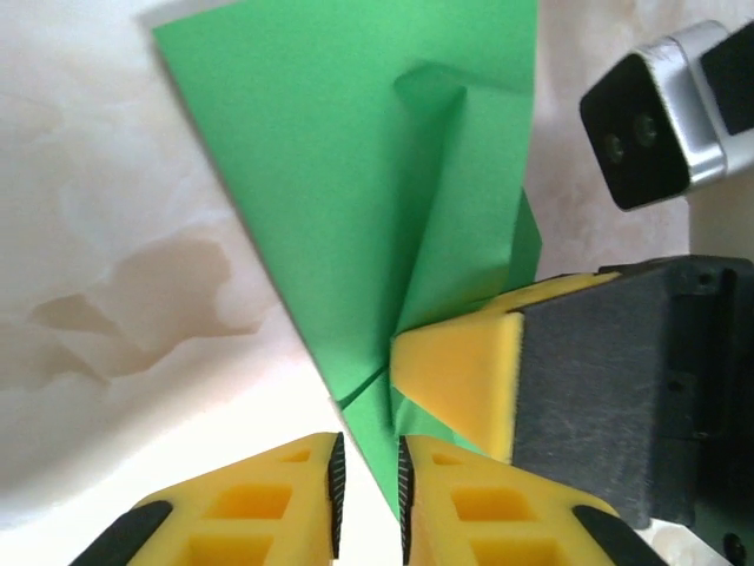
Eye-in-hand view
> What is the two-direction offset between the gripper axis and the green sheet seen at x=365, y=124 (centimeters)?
0.2 centimeters to the left, 5.6 centimeters up
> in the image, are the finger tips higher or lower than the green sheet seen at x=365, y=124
lower
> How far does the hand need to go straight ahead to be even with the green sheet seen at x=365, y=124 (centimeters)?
6.7 centimeters
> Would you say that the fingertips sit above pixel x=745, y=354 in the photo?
no
